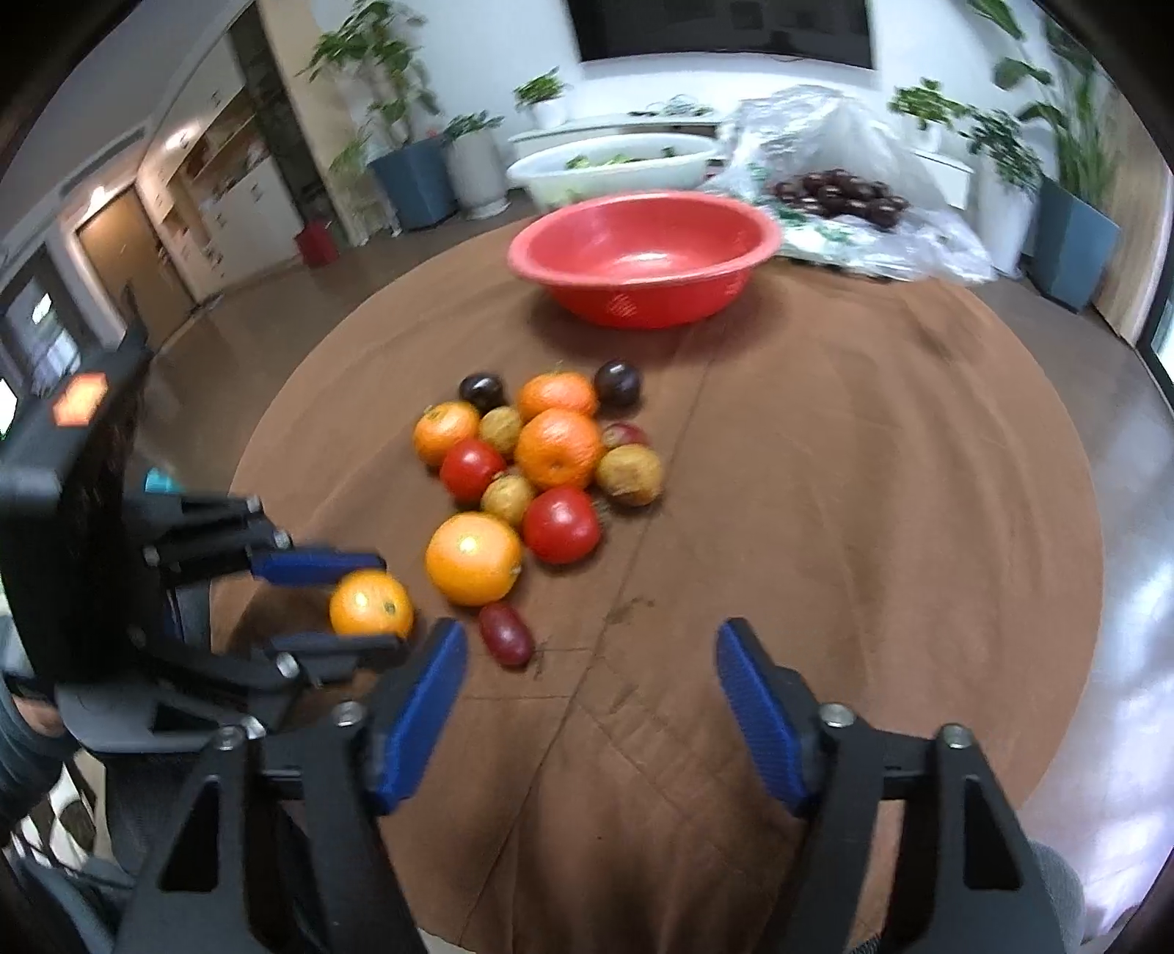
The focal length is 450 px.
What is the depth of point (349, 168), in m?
1.83
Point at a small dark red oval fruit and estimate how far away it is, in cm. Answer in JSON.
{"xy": [507, 637], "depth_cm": 16.4}
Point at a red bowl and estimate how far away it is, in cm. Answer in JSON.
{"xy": [637, 260], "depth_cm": 34.3}
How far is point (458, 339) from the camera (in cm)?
32.4
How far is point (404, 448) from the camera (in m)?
0.26
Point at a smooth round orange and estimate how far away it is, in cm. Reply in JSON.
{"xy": [475, 551], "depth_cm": 17.0}
